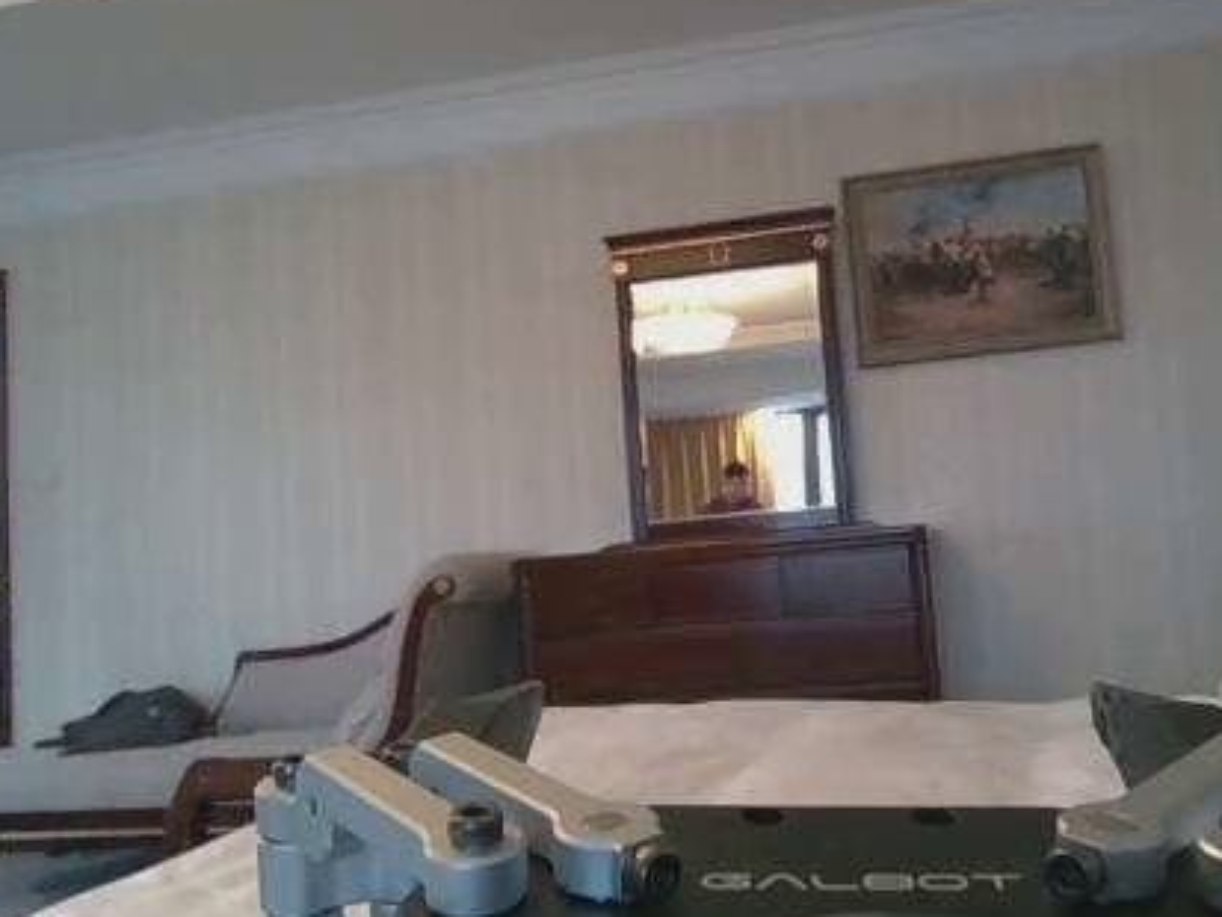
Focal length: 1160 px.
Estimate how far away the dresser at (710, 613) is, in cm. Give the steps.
True span ≈ 110.0 cm
Edge pixels: (522, 617), (931, 610)
Span in pixels = √((931 − 522)² + (617 − 610)²) = 409 px
Distance from the camera = focal length × true span / span in pixels = 1160 × 110.0 / 409 = 312.0 cm
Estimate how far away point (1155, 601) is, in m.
3.27
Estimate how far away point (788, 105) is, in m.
3.59
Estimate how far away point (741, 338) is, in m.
3.53
